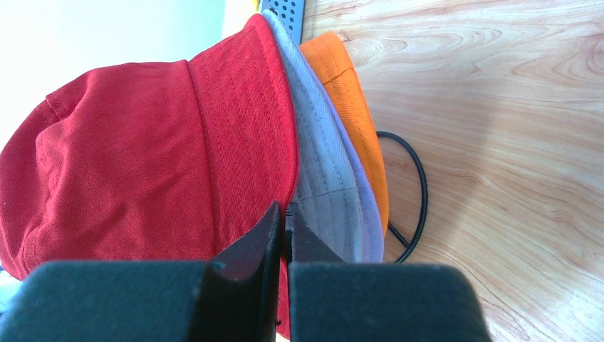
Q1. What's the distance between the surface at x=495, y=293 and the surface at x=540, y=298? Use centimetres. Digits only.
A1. 2.6

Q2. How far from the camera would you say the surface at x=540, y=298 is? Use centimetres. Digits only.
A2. 17.9

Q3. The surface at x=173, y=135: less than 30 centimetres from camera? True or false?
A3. true

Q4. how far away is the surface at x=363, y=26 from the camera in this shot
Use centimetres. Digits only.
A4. 37.3

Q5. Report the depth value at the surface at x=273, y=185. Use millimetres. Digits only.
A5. 152

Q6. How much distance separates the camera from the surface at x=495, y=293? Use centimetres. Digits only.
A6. 20.1

